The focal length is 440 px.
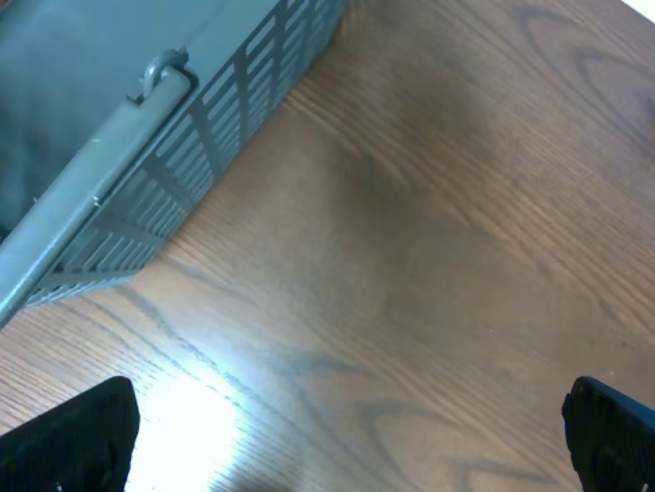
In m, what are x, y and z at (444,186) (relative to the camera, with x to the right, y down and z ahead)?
(0.125, -0.063, 0.469)

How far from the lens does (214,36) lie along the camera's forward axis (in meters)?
0.20

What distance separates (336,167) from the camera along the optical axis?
0.46m

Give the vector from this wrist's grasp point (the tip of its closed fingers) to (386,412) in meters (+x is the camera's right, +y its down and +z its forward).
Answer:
(0.056, 0.130, 0.339)

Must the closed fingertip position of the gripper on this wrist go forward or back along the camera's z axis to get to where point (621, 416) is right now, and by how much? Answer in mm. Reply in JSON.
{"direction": "back", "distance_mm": 22}

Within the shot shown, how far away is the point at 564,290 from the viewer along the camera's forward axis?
46.8cm

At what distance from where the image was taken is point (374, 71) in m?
0.48

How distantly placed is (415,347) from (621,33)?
45.3 centimetres

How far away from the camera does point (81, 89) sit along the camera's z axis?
433mm

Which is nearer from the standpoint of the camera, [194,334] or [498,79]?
[194,334]

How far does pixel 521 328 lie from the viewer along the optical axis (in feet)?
1.50

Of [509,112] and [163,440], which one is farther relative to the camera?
[509,112]

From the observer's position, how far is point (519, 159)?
0.48m

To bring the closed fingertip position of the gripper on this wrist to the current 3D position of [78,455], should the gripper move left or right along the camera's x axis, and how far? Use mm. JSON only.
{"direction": "left", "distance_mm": 48}

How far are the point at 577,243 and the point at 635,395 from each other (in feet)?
0.57

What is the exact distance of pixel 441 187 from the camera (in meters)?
0.47

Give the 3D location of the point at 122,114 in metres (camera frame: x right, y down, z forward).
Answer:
(-0.078, -0.050, 0.172)

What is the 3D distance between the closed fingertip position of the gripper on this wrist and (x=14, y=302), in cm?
13.3

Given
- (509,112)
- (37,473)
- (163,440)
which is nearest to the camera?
(37,473)

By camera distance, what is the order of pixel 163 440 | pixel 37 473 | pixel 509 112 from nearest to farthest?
pixel 37 473 < pixel 163 440 < pixel 509 112

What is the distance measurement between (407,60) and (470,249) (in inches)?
8.55

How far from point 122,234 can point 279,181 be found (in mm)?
202

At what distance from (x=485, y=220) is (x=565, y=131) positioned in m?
0.15

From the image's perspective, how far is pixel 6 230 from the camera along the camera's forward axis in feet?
1.35

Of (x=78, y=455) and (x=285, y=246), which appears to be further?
(x=285, y=246)

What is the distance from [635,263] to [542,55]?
26.0 centimetres

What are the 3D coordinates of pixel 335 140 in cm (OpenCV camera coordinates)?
(0.8, -11.0, 46.3)
